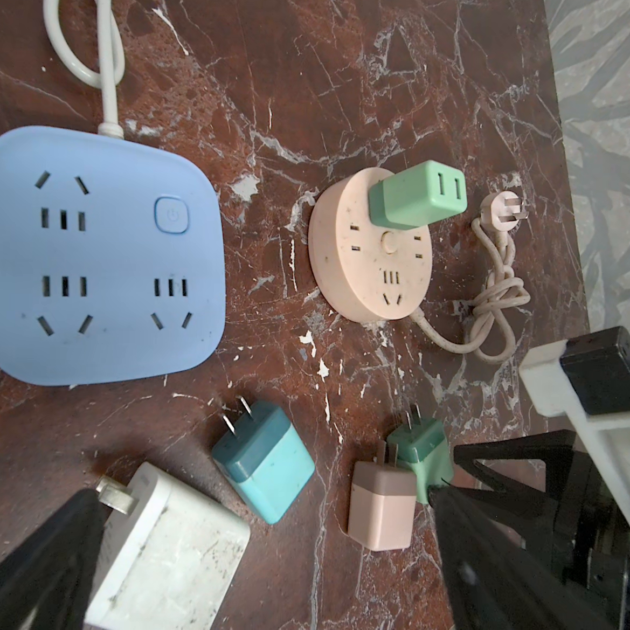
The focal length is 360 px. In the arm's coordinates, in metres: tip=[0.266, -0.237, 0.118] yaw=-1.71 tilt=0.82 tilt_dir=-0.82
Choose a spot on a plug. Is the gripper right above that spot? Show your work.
Plug: pixel (174, 541)
Spot straight below the gripper: (147, 441)
Error right in the picture ≈ 0.005 m
Error up in the picture ≈ -0.034 m
Picture right, in the arm's axes = (cos(yaw), sin(yaw)) = (cos(-1.71), sin(-1.71)) = (-0.139, -0.990)
Picture up, in the arm's axes = (-sin(yaw), cos(yaw)) = (0.990, -0.139)
Move = error right × picture right + error up × picture up = 0.005 × (-0.139, -0.990) + (-0.034) × (0.990, -0.139) = (-0.034, 0.000) m
New position = tip + move = (0.266, -0.237) + (-0.034, 0.000) = (0.232, -0.237) m
Distance to move = √((-0.034)² + 0.000²) = 0.034 m
Lined up (within 0.02 m)? 0.034 ≥ 0.02, so no
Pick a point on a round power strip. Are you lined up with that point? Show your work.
Round power strip: pixel (372, 262)
Spot straight below the gripper: (147, 441)
Error right in the picture ≈ 0.135 m
Error up in the picture ≈ 0.098 m
Picture right, in the arm's axes = (cos(yaw), sin(yaw)) = (cos(-1.71), sin(-1.71)) = (-0.139, -0.990)
Picture up, in the arm's axes = (-sin(yaw), cos(yaw)) = (0.990, -0.139)
Move = error right × picture right + error up × picture up = 0.135 × (-0.139, -0.990) + 0.098 × (0.990, -0.139) = (0.078, -0.147) m
New position = tip + move = (0.266, -0.237) + (0.078, -0.147) = (0.344, -0.384) m
Distance to move = √(0.078² + (-0.147)²) = 0.166 m
Lined up (within 0.02 m)? 0.166 ≥ 0.02, so no
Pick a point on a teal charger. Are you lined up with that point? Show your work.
Teal charger: pixel (261, 456)
Spot straight below the gripper: (147, 441)
Error right in the picture ≈ 0.051 m
Error up in the picture ≈ -0.008 m
Picture right, in the arm's axes = (cos(yaw), sin(yaw)) = (cos(-1.71), sin(-1.71)) = (-0.139, -0.990)
Picture up, in the arm's axes = (-sin(yaw), cos(yaw)) = (0.990, -0.139)
Move = error right × picture right + error up × picture up = 0.051 × (-0.139, -0.990) + (-0.008) × (0.990, -0.139) = (-0.015, -0.049) m
New position = tip + move = (0.266, -0.237) + (-0.015, -0.049) = (0.251, -0.286) m
Distance to move = √((-0.015)² + (-0.049)²) = 0.051 m
Lined up (within 0.02 m)? 0.051 ≥ 0.02, so no
